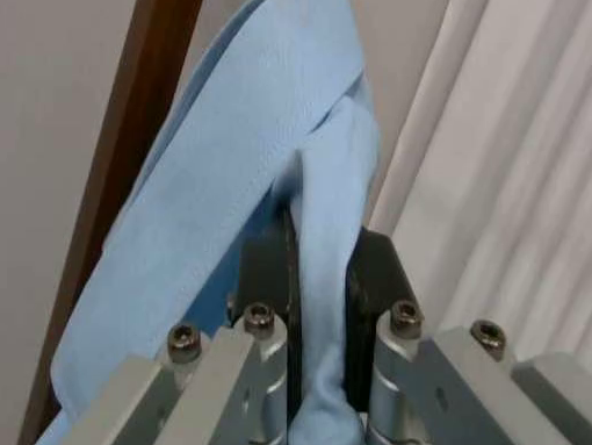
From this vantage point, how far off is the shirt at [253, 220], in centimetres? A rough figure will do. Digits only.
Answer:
13
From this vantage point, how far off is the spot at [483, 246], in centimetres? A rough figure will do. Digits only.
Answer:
50
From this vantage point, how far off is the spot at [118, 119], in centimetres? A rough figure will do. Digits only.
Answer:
28
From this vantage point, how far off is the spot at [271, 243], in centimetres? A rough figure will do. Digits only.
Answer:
12
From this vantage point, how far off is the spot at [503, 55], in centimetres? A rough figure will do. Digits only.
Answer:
50
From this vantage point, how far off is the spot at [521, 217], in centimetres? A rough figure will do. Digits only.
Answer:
47
